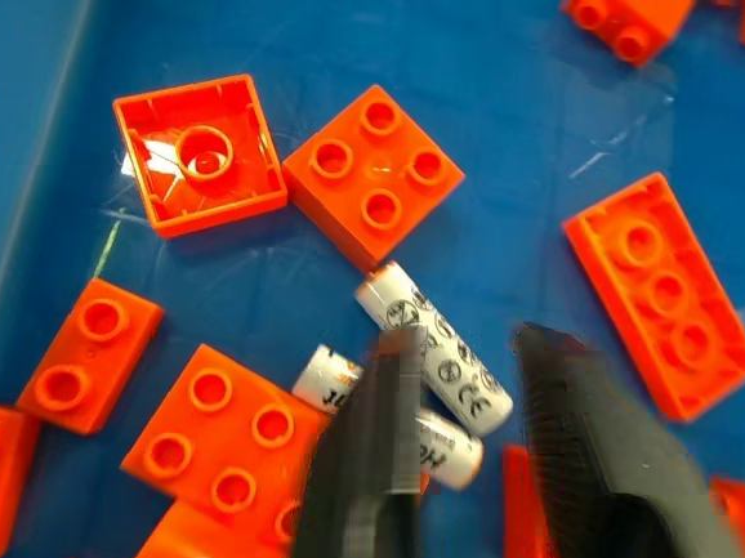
Along the image's horizontal, which way should someone push the orange brick located at (74, 387) to move it toward the battery located at (392, 299), left or right? -> Right
If the battery located at (392, 299) and the orange brick located at (74, 387) swapped places, which way would the orange brick located at (74, 387) have to move across the image, left or right? -> Right
